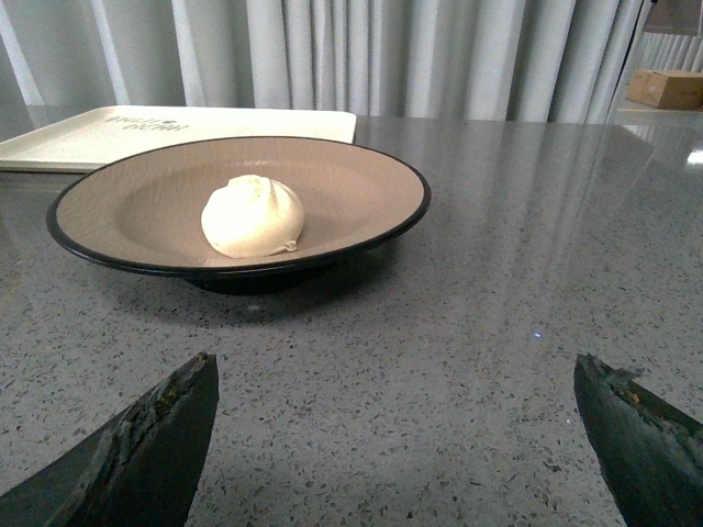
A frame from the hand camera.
L/R of the plate near (127,216) w.r.t. gripper: left
the plate near (127,216) forward separation from the jaw tips along the approach axis: 16.5 centimetres
